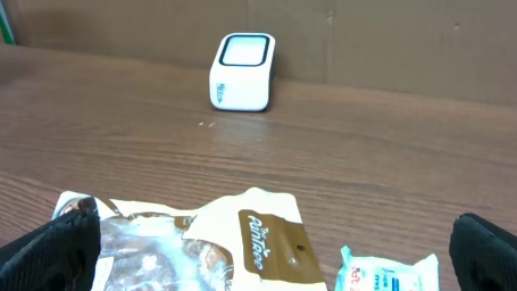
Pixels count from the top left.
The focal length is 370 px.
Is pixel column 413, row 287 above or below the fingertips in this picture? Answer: Below.
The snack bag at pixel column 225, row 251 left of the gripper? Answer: Yes.
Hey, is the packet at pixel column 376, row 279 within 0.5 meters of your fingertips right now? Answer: Yes.
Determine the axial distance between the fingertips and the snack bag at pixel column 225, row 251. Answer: 0.136 meters.
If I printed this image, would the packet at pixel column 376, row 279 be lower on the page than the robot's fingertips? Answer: Yes.
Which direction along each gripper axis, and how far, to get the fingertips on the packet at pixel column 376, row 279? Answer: 0.070 meters right, 0.155 meters down, 0.111 meters forward.
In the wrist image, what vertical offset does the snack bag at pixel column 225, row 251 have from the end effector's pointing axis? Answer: 0.157 meters down.
